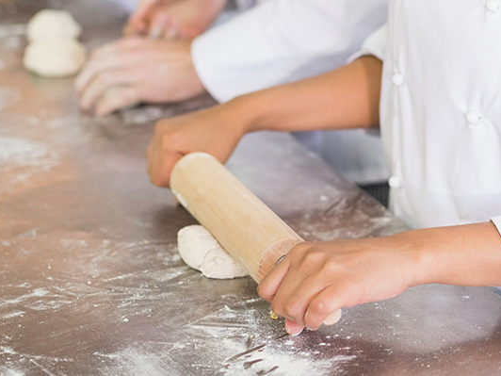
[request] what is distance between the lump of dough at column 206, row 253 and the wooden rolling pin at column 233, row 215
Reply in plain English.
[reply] Measured point to point, the lump of dough at column 206, row 253 and the wooden rolling pin at column 233, row 215 are 0.06 m apart.
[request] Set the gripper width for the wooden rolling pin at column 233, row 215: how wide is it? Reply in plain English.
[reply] The width of the wooden rolling pin at column 233, row 215 is 0.07 m.
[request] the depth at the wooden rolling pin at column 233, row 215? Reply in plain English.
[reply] As far as I can tell, the wooden rolling pin at column 233, row 215 is 1.39 m from the camera.
